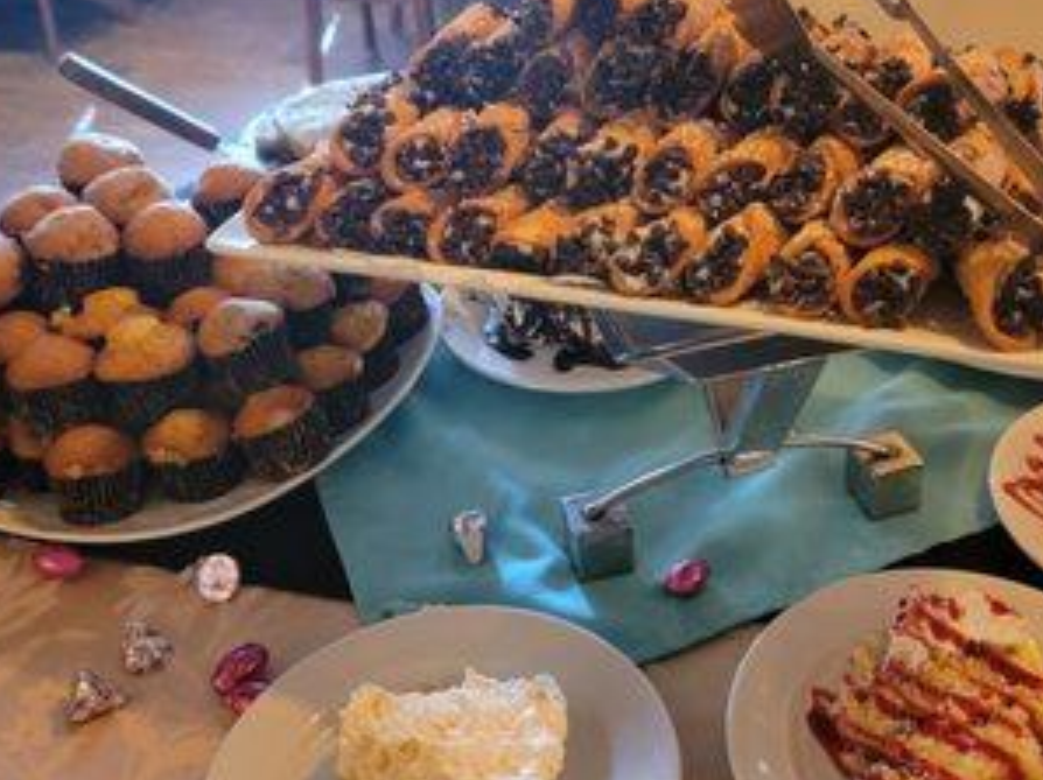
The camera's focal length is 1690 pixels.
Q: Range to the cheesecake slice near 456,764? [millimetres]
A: I'd estimate 707 mm.
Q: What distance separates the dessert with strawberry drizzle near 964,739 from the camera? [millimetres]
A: Roughly 725 mm from the viewpoint.
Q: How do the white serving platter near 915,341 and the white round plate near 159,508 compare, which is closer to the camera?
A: The white serving platter is nearer the lens.
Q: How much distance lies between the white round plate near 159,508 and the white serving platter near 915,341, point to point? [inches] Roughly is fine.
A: I get 17 in.
